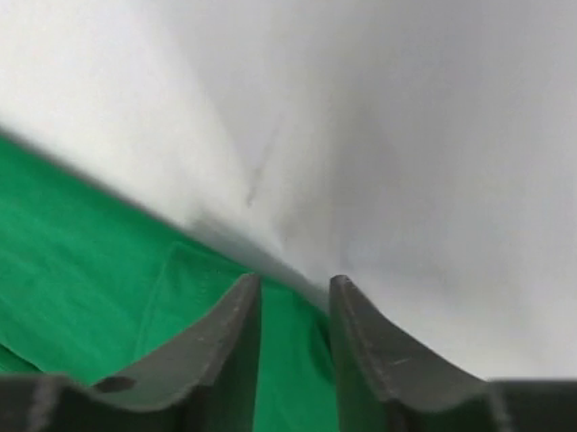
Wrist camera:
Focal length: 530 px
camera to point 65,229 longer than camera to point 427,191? yes
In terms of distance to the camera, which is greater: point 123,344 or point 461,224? point 123,344
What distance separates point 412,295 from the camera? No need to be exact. 151 mm
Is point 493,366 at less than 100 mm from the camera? no
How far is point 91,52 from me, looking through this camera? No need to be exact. 167 mm
